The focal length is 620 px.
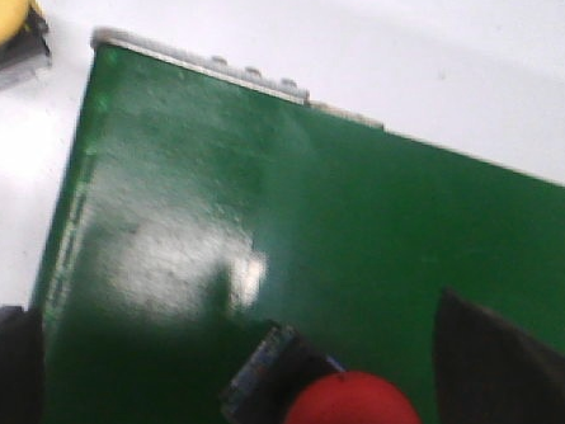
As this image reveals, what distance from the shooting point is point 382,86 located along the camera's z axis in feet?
1.05

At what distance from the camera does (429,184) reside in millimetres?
249

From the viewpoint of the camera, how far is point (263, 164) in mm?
230

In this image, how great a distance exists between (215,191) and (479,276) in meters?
0.11

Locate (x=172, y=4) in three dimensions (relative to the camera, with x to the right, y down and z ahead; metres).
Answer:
(-0.052, -0.098, 0.290)

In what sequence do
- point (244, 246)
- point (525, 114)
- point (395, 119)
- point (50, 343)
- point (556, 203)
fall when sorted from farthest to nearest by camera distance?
1. point (525, 114)
2. point (395, 119)
3. point (556, 203)
4. point (244, 246)
5. point (50, 343)

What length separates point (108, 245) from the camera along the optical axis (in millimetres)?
214

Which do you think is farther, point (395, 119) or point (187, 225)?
point (395, 119)

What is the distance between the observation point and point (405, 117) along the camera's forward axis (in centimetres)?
32.2

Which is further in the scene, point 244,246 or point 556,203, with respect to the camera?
point 556,203

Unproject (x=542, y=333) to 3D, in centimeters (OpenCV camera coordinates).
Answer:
(10.4, 4.9, 26.1)

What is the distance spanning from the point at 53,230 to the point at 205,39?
0.13 m

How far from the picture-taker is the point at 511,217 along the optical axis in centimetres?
25.8

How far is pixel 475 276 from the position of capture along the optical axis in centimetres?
25.3

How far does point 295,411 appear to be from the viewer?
16.2 centimetres

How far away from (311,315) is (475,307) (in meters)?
0.13

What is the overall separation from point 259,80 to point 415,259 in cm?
9.2

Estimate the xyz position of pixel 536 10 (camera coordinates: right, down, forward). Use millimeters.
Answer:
(137, -109, 348)

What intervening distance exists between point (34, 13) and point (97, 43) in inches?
1.47

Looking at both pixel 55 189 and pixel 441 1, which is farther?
pixel 441 1

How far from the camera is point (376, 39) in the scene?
1.049 feet

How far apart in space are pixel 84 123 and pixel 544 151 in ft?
0.80

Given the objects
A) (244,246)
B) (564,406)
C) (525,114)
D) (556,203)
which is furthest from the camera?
(525,114)
